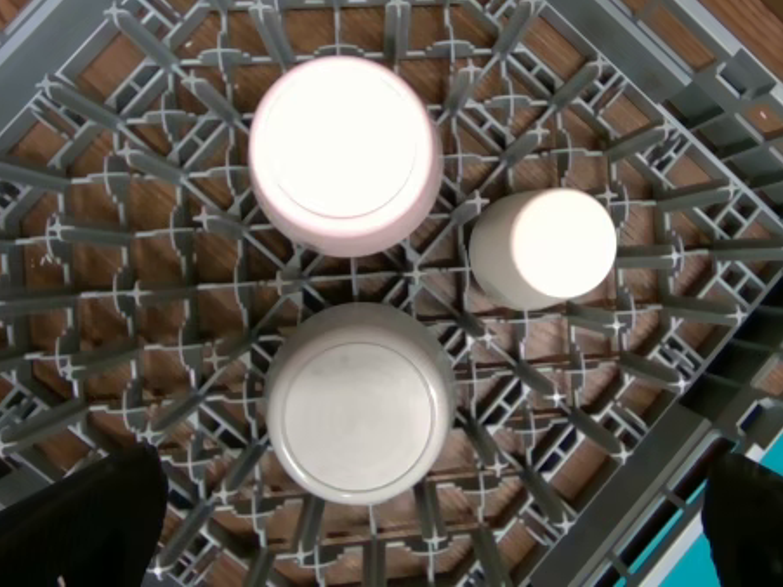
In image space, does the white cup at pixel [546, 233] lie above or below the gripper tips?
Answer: above
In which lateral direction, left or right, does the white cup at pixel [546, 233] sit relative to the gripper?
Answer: right
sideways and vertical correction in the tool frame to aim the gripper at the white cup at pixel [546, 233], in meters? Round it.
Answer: 0.06 right; 0.04 down
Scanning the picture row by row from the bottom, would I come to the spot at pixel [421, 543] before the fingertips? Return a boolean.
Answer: true
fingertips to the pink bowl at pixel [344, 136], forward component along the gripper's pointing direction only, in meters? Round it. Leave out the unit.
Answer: 0.23
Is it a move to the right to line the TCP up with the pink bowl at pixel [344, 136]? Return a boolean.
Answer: false
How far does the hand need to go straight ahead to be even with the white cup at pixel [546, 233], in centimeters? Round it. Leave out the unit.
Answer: 20
